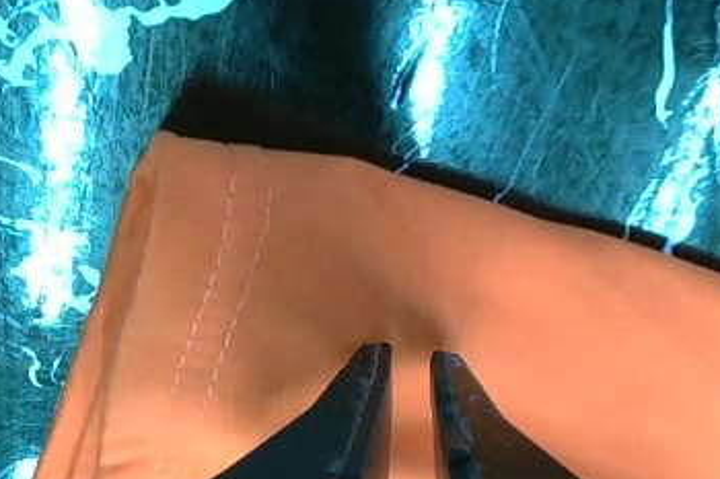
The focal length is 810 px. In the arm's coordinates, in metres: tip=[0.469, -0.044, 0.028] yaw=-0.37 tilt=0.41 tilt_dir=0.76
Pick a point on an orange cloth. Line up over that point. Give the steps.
Orange cloth: pixel (679, 385)
Spot straight below the gripper: (402, 336)
Error right in the picture ~ 0.062 m
Error up in the picture ~ -0.020 m
Picture right, in the arm's axes = (cos(yaw), sin(yaw)) = (cos(-0.37), sin(-0.37)) = (0.932, -0.362)
Picture up, in the arm's axes = (-sin(yaw), cos(yaw)) = (0.362, 0.932)
Move = error right * picture right + error up * picture up = 0.062 * (0.932, -0.362) + (-0.020) * (0.362, 0.932) = (0.051, -0.041) m
Target = tip + move = (0.469, -0.044) + (0.051, -0.041) = (0.520, -0.085) m
Length of the move = sqrt(0.051**2 + (-0.041)**2) = 0.065 m
Lined up to begin with (within 0.02 m)? 0.065 >= 0.02, so no
